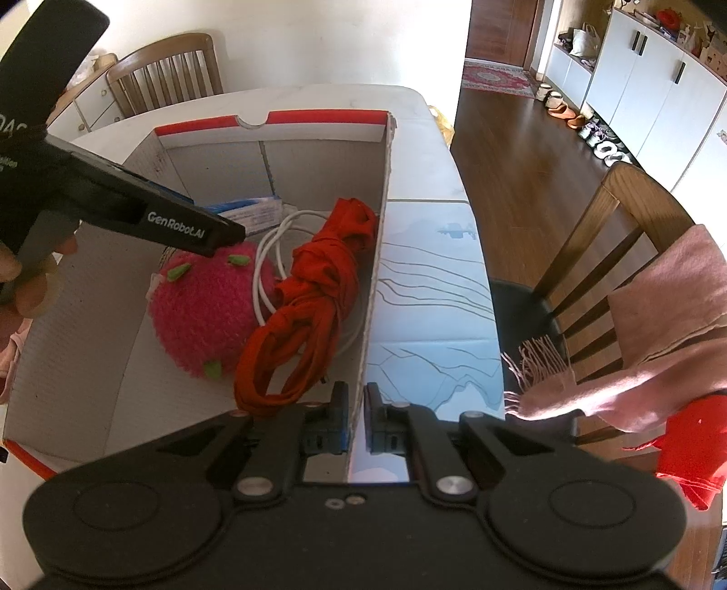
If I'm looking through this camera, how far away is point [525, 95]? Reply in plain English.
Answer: Its depth is about 1.838 m.
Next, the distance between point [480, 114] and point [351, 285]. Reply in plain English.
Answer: Somewhere around 2.024 m.
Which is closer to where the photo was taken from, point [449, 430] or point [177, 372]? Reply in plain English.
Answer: The nearer one is point [449, 430].
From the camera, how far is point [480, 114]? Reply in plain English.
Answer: 1.683 m, roughly.
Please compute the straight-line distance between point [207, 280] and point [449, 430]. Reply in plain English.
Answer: ~0.157 m
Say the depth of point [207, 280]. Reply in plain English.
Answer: Somewhere near 0.182 m.
